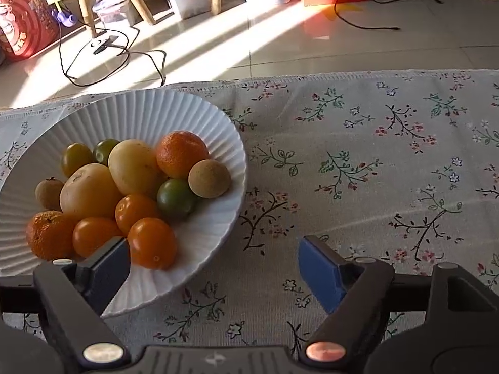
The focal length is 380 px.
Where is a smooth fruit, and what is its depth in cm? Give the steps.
Location: (154, 244)
Edge pixels: (152, 217), (152, 268)
Apparent span = 268 − 217 = 51 px
Real span ≈ 3.1 cm
Depth = focal length × real span ÷ apparent span = 380 × 3.1 ÷ 51 = 23.1 cm
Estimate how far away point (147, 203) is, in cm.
25.3
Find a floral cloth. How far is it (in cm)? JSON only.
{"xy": [485, 171], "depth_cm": 24.8}
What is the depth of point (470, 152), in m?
0.264
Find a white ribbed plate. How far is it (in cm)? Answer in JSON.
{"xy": [131, 114], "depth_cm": 33.8}
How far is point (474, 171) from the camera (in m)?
0.250
